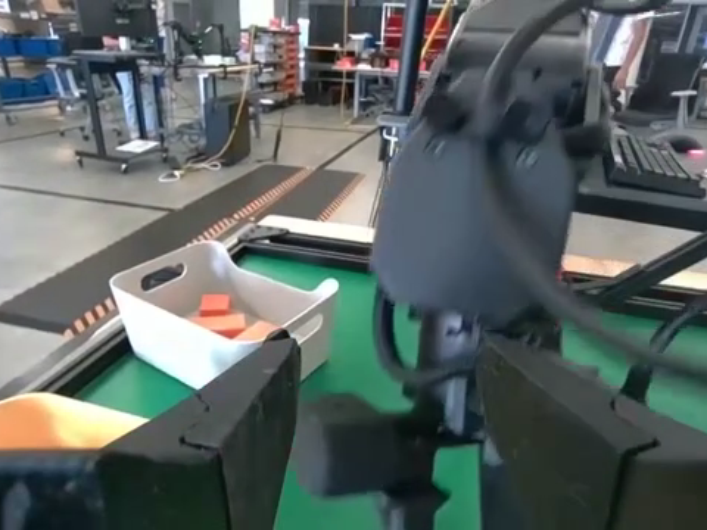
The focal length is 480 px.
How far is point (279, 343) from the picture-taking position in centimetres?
9.8

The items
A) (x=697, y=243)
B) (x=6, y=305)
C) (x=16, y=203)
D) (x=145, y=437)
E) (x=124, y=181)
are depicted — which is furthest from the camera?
(x=124, y=181)

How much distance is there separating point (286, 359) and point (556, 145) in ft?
0.355

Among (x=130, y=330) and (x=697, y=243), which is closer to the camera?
(x=130, y=330)

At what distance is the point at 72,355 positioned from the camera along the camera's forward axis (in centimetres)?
45.9

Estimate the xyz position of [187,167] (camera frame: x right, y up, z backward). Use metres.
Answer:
(-1.401, 0.827, -4.009)

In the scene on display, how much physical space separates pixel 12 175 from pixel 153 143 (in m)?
1.119

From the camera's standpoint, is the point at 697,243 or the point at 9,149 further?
the point at 9,149

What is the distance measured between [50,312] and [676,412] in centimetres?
229.6

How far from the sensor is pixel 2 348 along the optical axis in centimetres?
182.8

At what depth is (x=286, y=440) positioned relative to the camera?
0.088 meters

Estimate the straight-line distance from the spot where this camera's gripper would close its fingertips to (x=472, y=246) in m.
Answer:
0.053

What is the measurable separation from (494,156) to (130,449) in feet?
0.413

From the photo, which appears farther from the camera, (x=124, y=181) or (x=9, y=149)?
(x=9, y=149)

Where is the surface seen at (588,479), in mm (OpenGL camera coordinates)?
(32, -29, -65)

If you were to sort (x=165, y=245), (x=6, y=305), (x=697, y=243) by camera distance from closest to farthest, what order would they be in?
(x=697, y=243) → (x=6, y=305) → (x=165, y=245)

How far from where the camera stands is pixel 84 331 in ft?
6.366

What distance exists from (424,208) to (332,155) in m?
4.522

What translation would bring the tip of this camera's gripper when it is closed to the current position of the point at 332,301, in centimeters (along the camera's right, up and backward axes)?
(-2.9, -1.4, -34.1)

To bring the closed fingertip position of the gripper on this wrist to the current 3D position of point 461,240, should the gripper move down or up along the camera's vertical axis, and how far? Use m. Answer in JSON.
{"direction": "up", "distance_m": 0.027}

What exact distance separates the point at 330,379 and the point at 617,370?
0.293 meters

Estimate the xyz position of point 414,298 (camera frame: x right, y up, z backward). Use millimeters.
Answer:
(19, -11, -153)

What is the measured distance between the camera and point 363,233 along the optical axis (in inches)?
30.22

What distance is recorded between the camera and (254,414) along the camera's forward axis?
69mm

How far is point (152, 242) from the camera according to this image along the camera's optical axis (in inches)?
107.62

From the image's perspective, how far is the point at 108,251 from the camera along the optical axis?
8.586 feet

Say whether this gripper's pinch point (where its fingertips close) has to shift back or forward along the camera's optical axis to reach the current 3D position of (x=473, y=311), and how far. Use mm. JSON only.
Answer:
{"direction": "forward", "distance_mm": 43}
